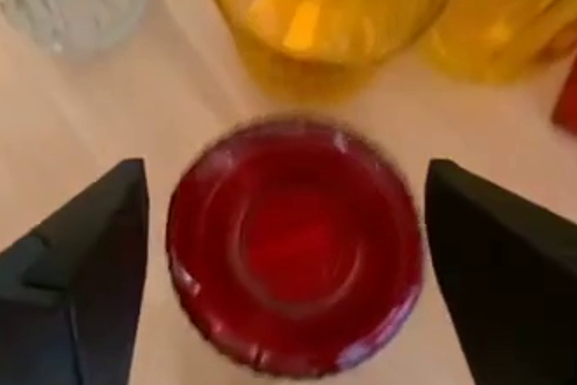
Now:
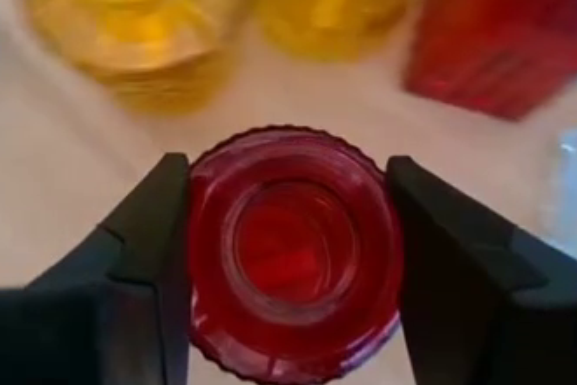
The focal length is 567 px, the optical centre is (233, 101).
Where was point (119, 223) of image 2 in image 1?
on the gripper
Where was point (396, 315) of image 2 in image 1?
on the gripper
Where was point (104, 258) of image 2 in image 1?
on the gripper
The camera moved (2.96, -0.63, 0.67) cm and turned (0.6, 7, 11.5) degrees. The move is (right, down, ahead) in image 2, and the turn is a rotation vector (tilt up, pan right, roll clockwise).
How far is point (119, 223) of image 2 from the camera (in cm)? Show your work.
In image 1: it moves with the camera, so can't triangulate
Depth by eye ≈ 7.8 cm
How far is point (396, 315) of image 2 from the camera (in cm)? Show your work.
In image 1: it moves with the camera, so can't triangulate
Depth by eye ≈ 8.9 cm
